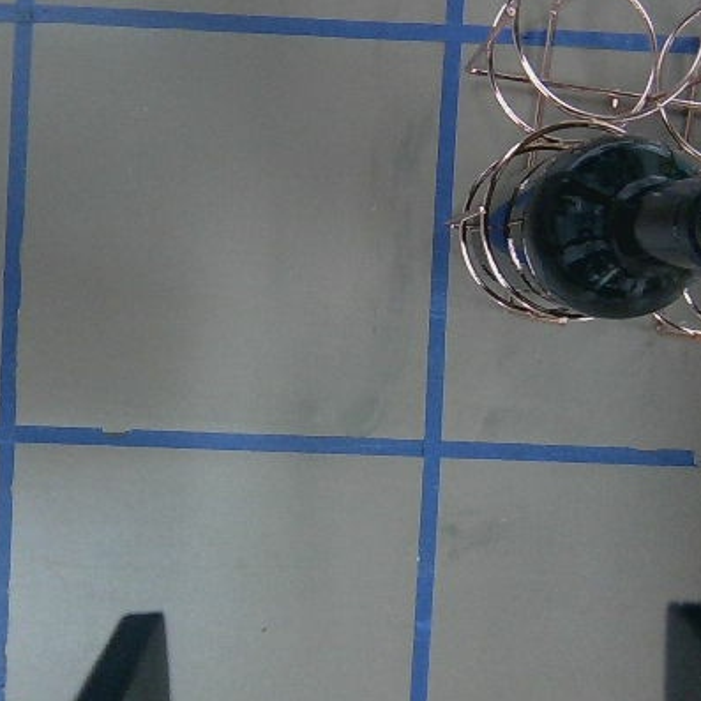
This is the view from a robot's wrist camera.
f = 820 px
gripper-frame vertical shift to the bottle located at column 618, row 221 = 8.2 centimetres up
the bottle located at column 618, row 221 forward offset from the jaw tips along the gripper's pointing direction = 12.8 centimetres
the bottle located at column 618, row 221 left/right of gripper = Right
